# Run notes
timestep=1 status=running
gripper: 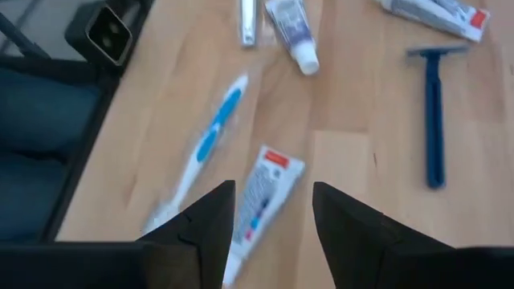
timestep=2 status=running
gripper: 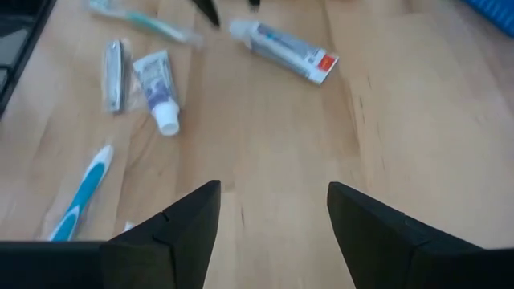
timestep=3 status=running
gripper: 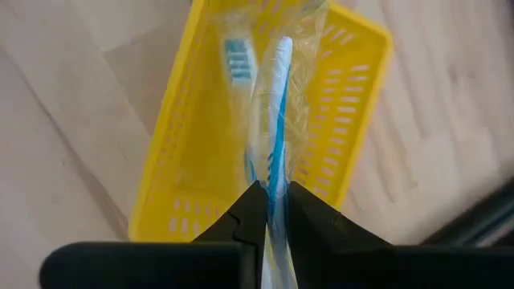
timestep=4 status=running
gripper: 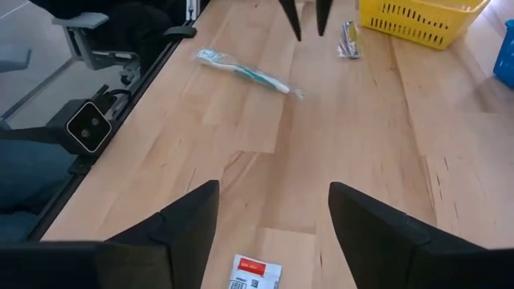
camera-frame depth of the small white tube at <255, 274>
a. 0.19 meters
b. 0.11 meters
a
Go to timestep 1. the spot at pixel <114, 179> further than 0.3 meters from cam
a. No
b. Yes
a
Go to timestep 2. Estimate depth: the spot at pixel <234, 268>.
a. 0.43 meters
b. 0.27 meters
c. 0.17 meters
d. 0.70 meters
c
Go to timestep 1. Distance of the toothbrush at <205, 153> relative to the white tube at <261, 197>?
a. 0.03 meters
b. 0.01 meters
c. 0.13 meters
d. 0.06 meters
d
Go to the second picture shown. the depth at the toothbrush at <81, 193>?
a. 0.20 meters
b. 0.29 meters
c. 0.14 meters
a
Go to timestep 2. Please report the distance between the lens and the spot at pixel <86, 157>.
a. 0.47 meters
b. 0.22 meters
b
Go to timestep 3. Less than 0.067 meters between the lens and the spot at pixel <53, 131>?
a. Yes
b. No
b
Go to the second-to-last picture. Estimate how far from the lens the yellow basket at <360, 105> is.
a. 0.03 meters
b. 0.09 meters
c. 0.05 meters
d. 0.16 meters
d
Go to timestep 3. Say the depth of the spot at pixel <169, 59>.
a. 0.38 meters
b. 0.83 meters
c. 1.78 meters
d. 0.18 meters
d
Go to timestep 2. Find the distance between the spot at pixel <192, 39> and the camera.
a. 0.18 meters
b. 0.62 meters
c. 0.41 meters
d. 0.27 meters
d
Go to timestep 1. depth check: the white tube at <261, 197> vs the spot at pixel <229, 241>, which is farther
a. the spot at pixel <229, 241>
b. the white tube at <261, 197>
b
